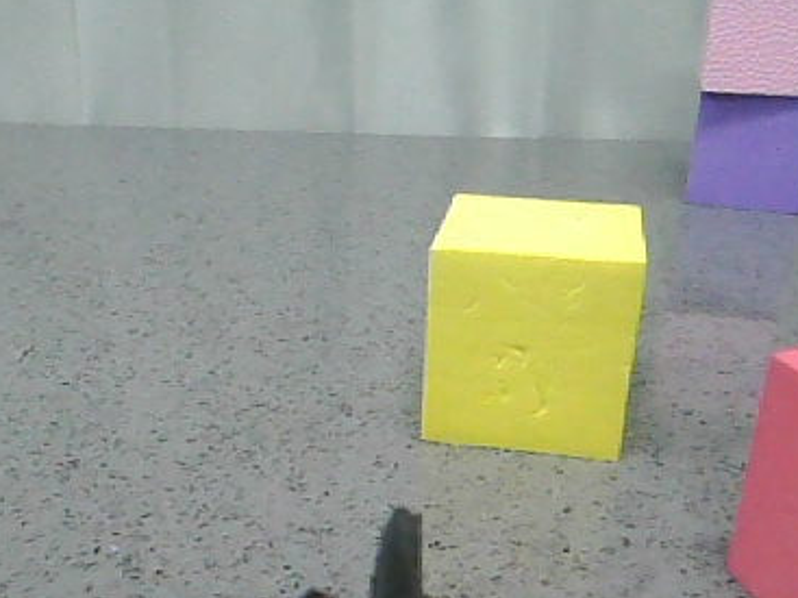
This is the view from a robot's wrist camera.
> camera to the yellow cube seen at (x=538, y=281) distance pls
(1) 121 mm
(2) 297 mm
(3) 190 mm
2
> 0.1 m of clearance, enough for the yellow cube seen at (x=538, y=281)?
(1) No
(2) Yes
2
